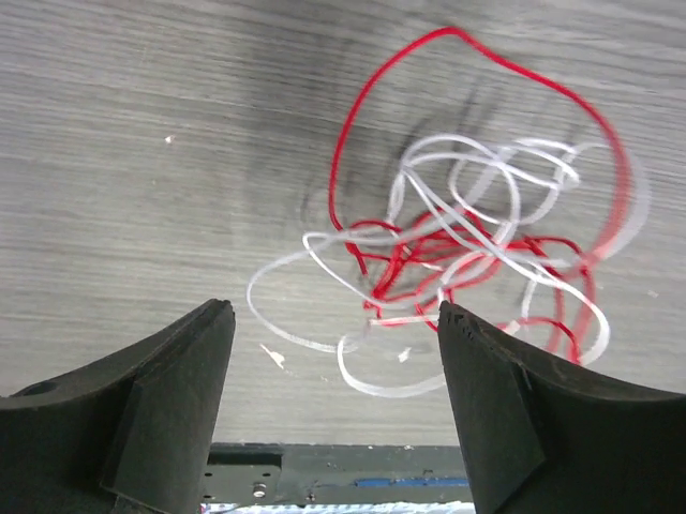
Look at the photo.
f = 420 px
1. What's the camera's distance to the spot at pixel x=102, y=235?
161 millimeters
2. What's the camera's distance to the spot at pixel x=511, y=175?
159 millimeters
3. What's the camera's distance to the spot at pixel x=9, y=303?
180 millimeters
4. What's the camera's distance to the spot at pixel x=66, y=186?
146 millimeters
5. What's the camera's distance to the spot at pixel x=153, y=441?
86 millimeters
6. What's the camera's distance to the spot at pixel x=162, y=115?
132 millimeters
